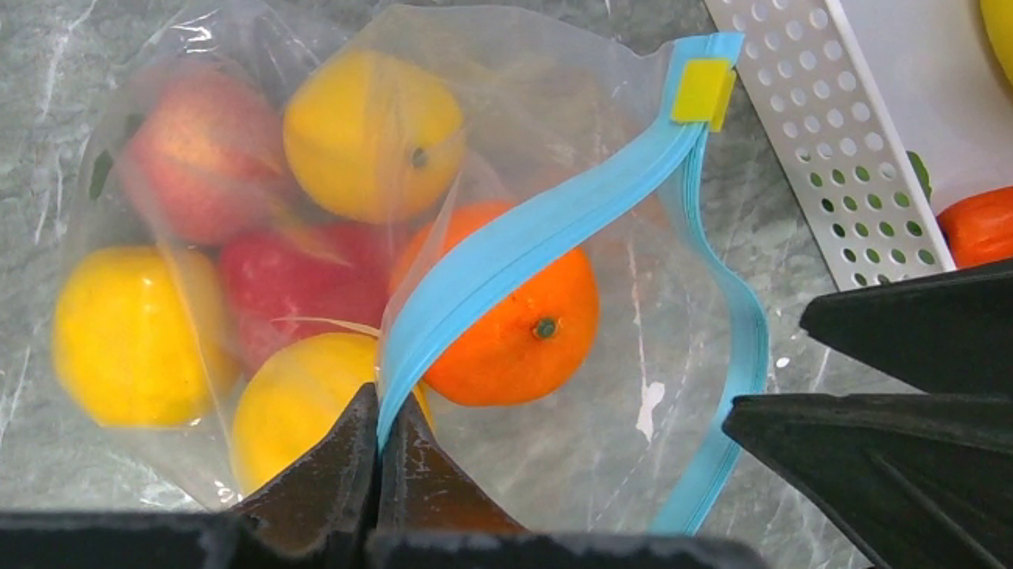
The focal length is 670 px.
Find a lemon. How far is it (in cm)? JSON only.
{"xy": [142, 363], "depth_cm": 25.2}
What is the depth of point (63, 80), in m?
0.304
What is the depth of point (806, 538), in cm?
38.9
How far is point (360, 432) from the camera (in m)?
0.110
